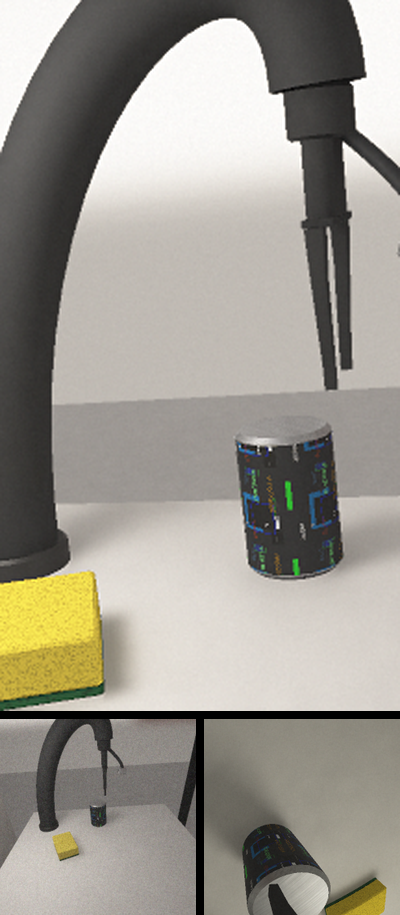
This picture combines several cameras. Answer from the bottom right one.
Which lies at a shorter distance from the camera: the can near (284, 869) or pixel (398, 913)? The can near (284, 869) sits closer.
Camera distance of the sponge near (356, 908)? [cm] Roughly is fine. It's 29 cm away.
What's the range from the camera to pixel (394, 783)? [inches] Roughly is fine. Pixel (394, 783) sits about 12 in away.
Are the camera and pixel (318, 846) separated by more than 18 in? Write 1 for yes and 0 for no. 0
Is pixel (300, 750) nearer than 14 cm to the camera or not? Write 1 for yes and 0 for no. 0
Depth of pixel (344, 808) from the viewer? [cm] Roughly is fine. It's 27 cm away.
